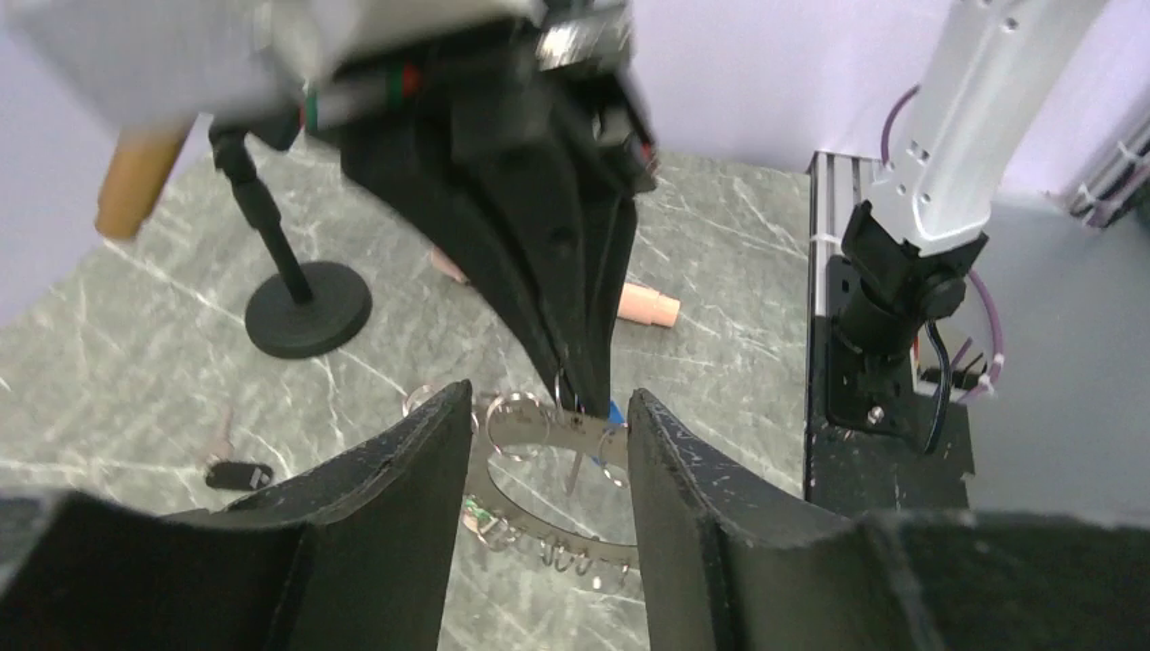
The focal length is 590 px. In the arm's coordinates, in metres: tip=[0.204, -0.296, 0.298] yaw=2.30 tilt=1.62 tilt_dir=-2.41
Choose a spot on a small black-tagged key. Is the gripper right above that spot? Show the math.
Small black-tagged key: pixel (238, 475)
Where the gripper would land: below the image
Gap right in the image ≈ -0.243 m
Gap up in the image ≈ 0.120 m
Image right, in the arm's axes = (cos(yaw), sin(yaw)) = (cos(2.30), sin(2.30)) = (-0.666, 0.746)
Image up, in the arm's axes = (-sin(yaw), cos(yaw)) = (-0.746, -0.666)
Move = gap right × image right + gap up × image up = -0.243 × (-0.666, 0.746) + 0.120 × (-0.746, -0.666) = (0.072, -0.261) m
New position = tip + move = (0.204, -0.296) + (0.072, -0.261) = (0.276, -0.557) m
Length of the move = √(0.072² + (-0.261)²) = 0.271 m
Lined up (within 0.02 m)? 0.271 ≥ 0.02, so no
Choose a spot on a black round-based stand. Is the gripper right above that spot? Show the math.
Black round-based stand: pixel (304, 305)
Where the gripper would land: below the image
Gap right in the image ≈ -0.235 m
Gap up in the image ≈ 0.277 m
Image right, in the arm's axes = (cos(yaw), sin(yaw)) = (cos(2.30), sin(2.30)) = (-0.666, 0.746)
Image up, in the arm's axes = (-sin(yaw), cos(yaw)) = (-0.746, -0.666)
Move = gap right × image right + gap up × image up = -0.235 × (-0.666, 0.746) + 0.277 × (-0.746, -0.666) = (-0.050, -0.360) m
New position = tip + move = (0.204, -0.296) + (-0.050, -0.360) = (0.154, -0.656) m
Length of the move = √((-0.050)² + (-0.360)²) = 0.363 m
Lined up (within 0.02 m)? 0.363 ≥ 0.02, so no
